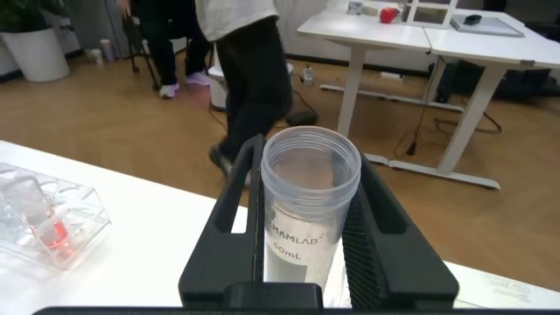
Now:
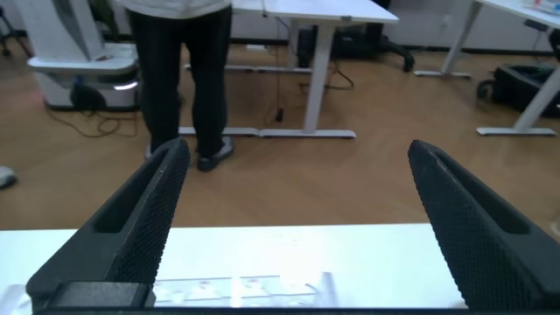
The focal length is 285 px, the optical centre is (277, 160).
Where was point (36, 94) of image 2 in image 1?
[205, 95]
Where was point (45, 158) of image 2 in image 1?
[205, 148]
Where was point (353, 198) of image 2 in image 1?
[490, 256]
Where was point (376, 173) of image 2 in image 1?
[524, 236]
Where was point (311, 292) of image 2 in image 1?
out of view
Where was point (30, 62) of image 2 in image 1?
[209, 70]
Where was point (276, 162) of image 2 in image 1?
[403, 196]
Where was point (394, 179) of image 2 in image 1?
[549, 250]
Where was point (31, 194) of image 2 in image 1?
[194, 175]
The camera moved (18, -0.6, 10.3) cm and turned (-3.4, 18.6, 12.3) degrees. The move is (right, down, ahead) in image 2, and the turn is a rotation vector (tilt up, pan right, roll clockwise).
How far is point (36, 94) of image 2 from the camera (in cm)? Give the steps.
Same point in image 1: (205, 95)
Lens distortion: small
Without the rotation = (205, 95) rotated by (3.4, -18.6, -12.3) degrees = (74, 96)
Parallax in x = 74 − 36 = 38 px
Pixels from centre = 74 − 277 = -203 px
Depth = (focal length × move right − pixels from centre × move ahead) / parallax = (285 × 18 − (-203) × 10.3) / 38 = (5130 − (-2090.9)) / 38 = 7220.9 / 38 = 190.0 cm
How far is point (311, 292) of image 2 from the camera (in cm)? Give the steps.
Same point in image 1: out of view, so can't triangulate
Estimated depth ≈ 28.4 cm
